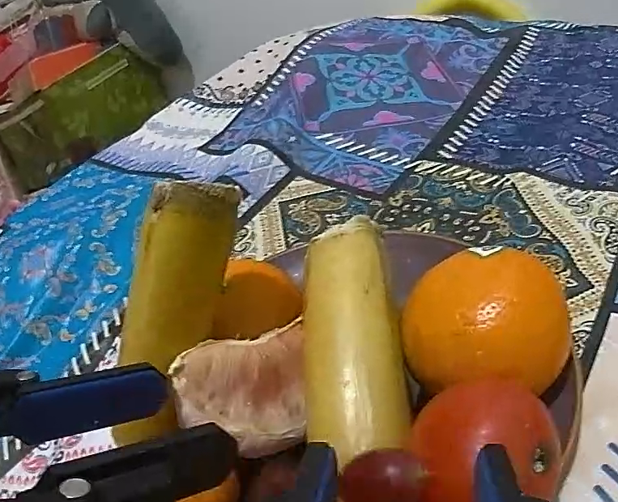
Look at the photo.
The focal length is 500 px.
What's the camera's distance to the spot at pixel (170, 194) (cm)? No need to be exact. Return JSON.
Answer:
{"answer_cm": 16}
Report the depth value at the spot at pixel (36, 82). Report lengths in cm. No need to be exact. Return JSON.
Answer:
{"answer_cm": 122}
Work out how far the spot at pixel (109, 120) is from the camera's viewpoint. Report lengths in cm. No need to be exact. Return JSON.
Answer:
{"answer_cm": 143}
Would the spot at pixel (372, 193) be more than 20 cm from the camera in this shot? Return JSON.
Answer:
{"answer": true}
